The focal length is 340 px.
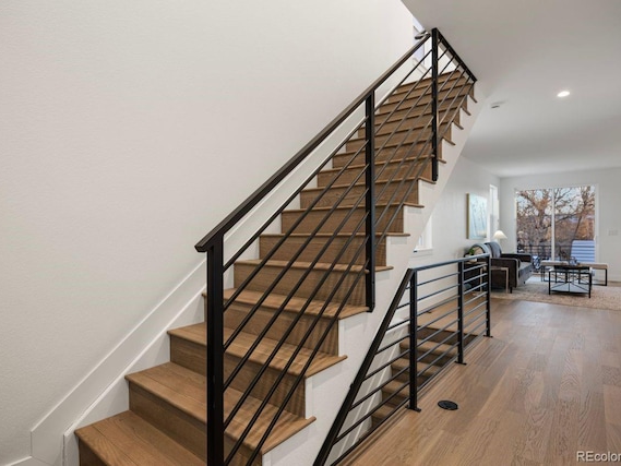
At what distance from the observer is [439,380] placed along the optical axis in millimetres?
2787

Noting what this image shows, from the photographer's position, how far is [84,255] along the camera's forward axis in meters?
1.70

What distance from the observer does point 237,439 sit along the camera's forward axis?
1.28 meters

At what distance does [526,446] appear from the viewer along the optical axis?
1.91 metres

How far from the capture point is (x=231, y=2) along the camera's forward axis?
2369 millimetres

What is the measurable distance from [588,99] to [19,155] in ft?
18.4

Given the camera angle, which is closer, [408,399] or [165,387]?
[165,387]

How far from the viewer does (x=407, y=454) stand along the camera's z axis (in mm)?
1809

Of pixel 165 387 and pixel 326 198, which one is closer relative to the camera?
pixel 165 387

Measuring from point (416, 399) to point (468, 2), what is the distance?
2801 millimetres

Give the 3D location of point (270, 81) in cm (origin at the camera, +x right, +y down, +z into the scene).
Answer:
(-32, -119, 267)

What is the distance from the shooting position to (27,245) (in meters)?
1.51

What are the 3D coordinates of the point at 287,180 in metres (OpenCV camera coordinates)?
(-0.19, -0.43, 2.81)

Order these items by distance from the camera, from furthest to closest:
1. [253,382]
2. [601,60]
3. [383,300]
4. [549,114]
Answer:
1. [549,114]
2. [601,60]
3. [383,300]
4. [253,382]

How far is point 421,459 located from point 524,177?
34.5ft

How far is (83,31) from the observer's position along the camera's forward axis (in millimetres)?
1670

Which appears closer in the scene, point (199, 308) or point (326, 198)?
point (199, 308)

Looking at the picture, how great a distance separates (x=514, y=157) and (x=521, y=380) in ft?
20.7

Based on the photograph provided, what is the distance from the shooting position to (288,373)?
1.48 m

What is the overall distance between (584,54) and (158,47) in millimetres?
3548

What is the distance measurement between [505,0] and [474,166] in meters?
6.25

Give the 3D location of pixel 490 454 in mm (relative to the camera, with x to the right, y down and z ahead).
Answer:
(944, 1165, 1833)

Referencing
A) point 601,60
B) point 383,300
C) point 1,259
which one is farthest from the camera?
point 601,60
